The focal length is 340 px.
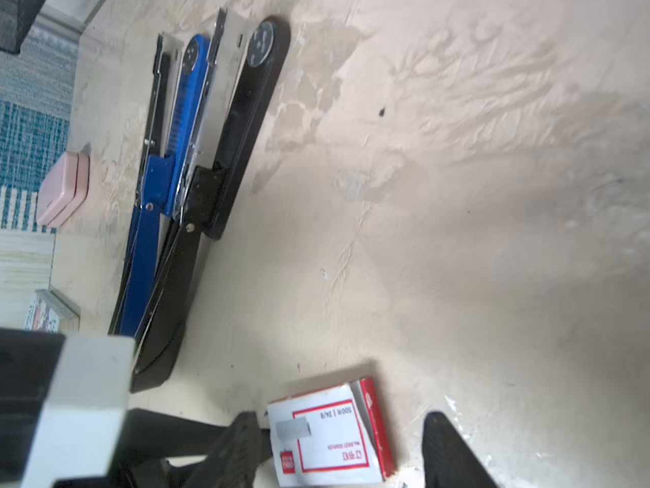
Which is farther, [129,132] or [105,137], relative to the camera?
[105,137]

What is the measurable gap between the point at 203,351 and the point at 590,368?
24.2 centimetres

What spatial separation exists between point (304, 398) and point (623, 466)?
12.9 centimetres

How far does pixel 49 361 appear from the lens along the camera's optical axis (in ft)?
0.34

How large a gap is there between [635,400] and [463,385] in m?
0.05

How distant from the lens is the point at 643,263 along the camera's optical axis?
0.10m

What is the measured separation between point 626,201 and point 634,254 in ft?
0.05

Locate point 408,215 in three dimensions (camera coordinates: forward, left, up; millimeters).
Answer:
(159, -40, 12)

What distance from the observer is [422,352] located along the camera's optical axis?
0.15 m

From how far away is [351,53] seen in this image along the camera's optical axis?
0.19 meters

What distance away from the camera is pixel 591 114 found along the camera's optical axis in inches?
4.50

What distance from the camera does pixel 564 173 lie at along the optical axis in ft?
0.39

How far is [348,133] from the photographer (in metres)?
0.19

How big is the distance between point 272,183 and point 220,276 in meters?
0.08

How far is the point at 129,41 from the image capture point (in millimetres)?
456

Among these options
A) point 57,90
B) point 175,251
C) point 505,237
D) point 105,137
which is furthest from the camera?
point 57,90

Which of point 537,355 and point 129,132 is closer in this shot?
point 537,355

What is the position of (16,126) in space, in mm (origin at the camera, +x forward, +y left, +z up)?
(641, 554, 198)

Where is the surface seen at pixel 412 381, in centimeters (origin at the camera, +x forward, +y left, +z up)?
(15.0, -3.9, -5.7)

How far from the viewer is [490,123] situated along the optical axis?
13.7 centimetres

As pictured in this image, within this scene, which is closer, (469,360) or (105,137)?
(469,360)

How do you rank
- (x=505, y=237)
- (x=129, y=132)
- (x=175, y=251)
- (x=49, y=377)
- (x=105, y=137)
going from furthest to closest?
(x=105, y=137) > (x=129, y=132) > (x=175, y=251) > (x=505, y=237) > (x=49, y=377)

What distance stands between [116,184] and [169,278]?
242 millimetres
